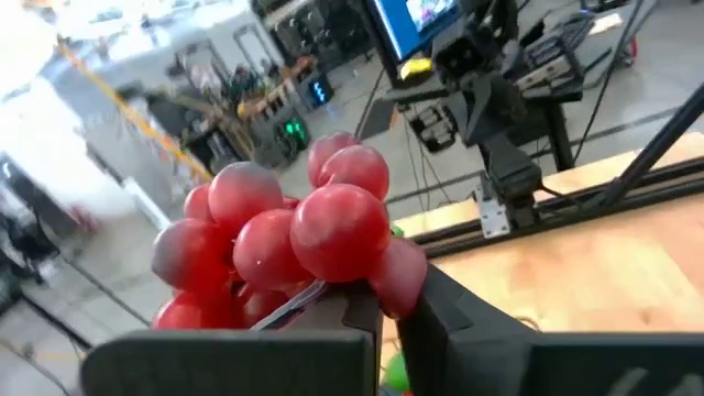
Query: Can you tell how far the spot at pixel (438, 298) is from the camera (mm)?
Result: 70 mm.
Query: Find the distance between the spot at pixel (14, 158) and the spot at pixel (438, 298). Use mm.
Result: 6116 mm.
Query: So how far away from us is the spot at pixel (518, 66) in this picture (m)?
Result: 0.355 m.
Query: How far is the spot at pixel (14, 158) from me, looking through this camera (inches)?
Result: 173.7 in.
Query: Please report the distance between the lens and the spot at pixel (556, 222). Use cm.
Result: 67.3 cm.
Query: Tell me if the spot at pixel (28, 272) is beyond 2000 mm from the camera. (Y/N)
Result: Y.
